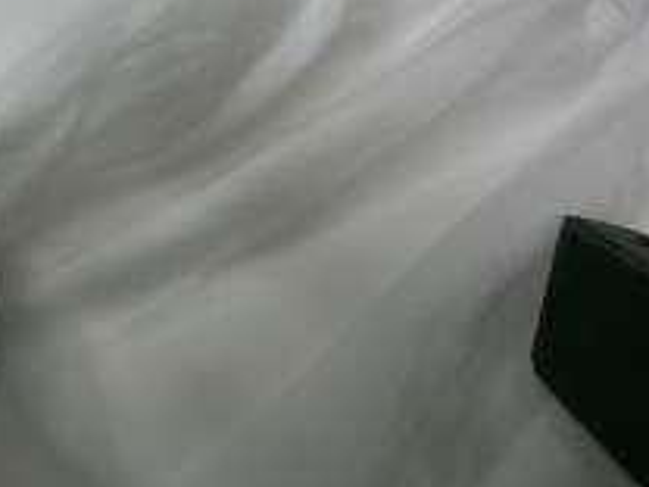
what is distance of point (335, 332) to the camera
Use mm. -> 110mm
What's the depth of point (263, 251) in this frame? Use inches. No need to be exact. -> 5in
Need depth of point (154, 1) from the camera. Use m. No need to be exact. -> 0.13m
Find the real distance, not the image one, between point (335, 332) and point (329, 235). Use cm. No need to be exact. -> 2cm
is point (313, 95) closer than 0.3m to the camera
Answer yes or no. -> Yes
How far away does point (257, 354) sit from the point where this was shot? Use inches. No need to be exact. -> 4in
